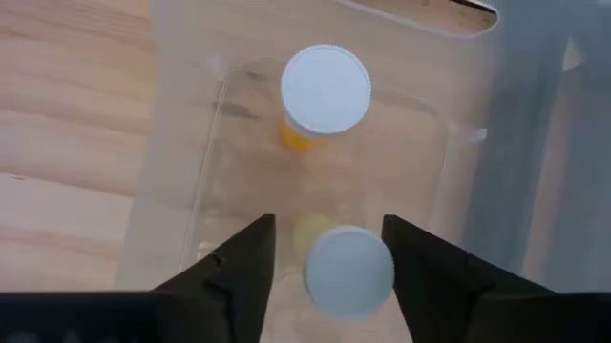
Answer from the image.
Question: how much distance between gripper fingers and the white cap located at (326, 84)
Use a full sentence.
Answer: The straight-line distance between the gripper tips and the white cap located at (326, 84) is 4.9 cm.

